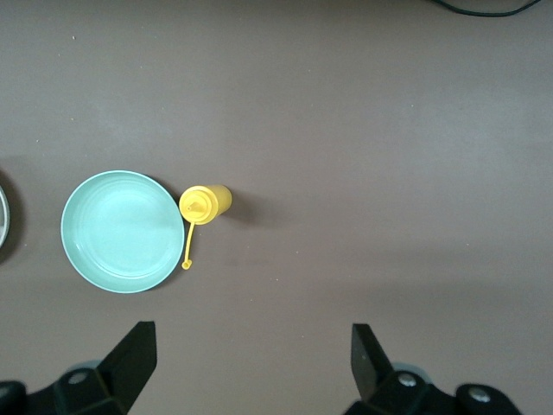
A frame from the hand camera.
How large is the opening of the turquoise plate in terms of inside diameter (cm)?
18.7
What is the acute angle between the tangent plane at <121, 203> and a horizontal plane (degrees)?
1
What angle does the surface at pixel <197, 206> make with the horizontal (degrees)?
7
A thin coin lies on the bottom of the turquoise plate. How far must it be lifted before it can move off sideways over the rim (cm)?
1.9
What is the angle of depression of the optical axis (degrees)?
84
